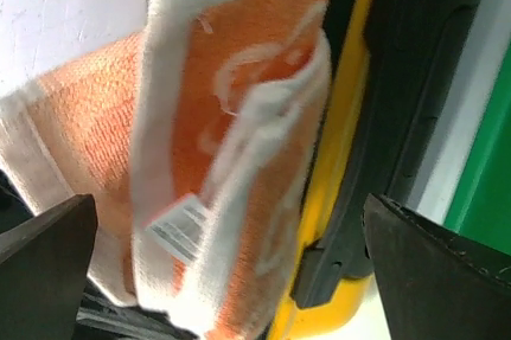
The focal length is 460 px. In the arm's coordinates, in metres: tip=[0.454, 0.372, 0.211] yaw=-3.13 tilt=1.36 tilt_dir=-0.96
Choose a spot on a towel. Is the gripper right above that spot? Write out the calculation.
Towel: at (240, 134)
Spot straight below the gripper: (228, 191)
Error right in the picture ≈ 0.030 m
Error up in the picture ≈ 0.017 m
Picture right, in the arm's axes = (cos(yaw), sin(yaw)) = (cos(-3.13), sin(-3.13)) = (-1.000, -0.012)
Picture up, in the arm's axes = (-sin(yaw), cos(yaw)) = (0.012, -1.000)
Move = error right × picture right + error up × picture up = 0.030 × (-1.000, -0.012) + 0.017 × (0.012, -1.000) = (-0.030, -0.017) m
Goal = tip + move = (0.454, 0.372) + (-0.030, -0.017) = (0.424, 0.355) m
Distance to move = √((-0.030)² + (-0.017)²) = 0.034 m
Lined up (within 0.02 m)? 0.034 ≥ 0.02, so no
